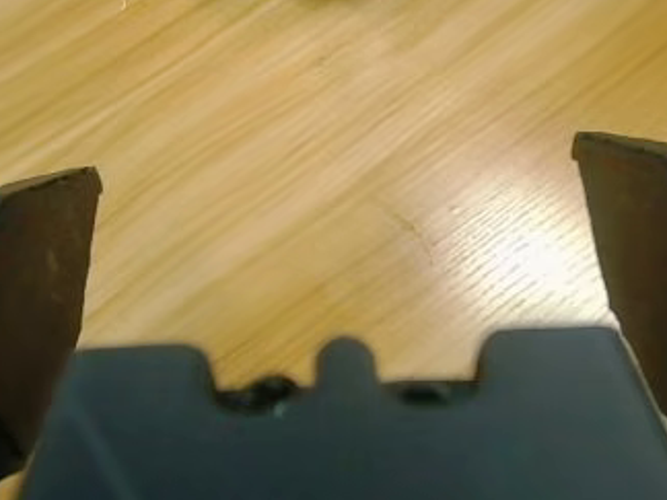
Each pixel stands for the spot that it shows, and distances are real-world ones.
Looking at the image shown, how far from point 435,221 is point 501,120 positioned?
60mm

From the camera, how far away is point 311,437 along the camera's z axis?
2.00 inches

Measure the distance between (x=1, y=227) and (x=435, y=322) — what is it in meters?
0.21

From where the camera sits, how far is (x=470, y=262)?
0.28 metres

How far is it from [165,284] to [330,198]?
0.08 metres

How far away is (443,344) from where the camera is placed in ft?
0.90

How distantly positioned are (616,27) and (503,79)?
6.7 centimetres

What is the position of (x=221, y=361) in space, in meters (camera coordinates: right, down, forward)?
(-0.048, 0.047, 0.264)

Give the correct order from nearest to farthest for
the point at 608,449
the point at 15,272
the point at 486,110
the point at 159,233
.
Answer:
the point at 608,449 < the point at 15,272 < the point at 159,233 < the point at 486,110

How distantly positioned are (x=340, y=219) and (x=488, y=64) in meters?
0.11

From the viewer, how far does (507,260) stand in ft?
0.92

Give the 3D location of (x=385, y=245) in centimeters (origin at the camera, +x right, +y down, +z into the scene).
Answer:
(2.4, -0.2, 27.6)

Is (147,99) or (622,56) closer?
(147,99)

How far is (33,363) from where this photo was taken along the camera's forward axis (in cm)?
9.5

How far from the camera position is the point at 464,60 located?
0.29 m

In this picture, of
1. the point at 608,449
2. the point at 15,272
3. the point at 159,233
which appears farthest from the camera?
the point at 159,233

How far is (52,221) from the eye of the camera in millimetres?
102

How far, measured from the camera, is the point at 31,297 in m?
0.10

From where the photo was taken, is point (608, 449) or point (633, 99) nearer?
point (608, 449)

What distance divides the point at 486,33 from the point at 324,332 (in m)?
0.16

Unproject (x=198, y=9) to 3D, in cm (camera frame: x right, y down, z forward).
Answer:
(-6.4, -11.4, 28.2)

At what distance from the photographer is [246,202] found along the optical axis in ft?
0.90

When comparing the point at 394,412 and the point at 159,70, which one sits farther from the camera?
the point at 159,70
